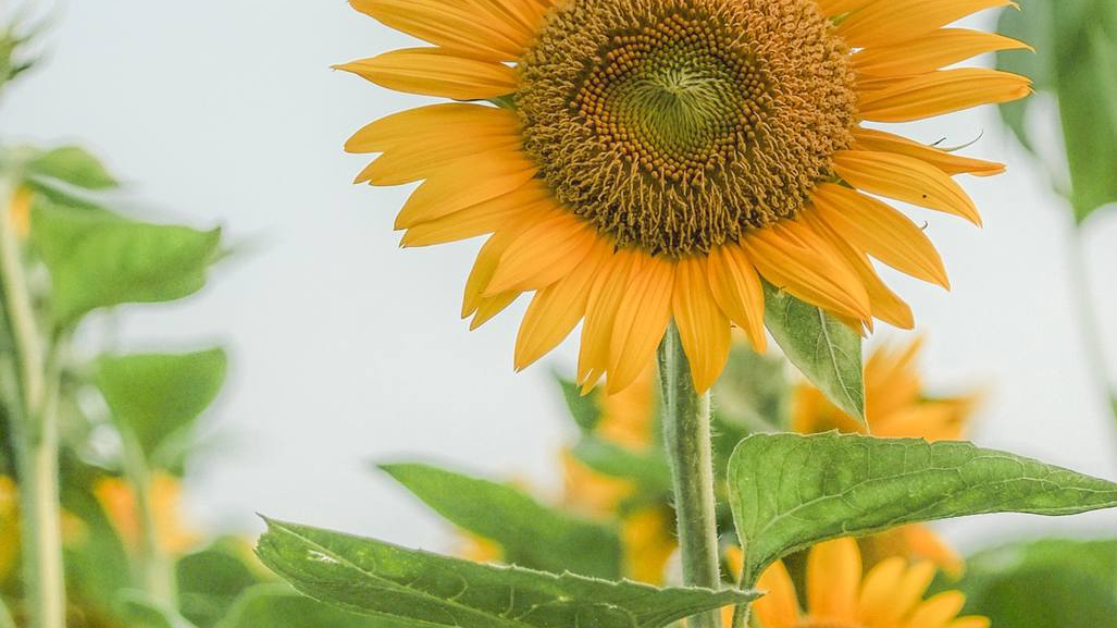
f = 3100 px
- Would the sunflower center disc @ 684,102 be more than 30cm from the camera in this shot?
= yes
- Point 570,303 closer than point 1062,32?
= yes
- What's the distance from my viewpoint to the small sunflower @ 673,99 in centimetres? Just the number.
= 70.1
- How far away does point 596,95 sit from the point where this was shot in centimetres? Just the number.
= 71.9
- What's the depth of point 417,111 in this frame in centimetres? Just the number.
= 71.4
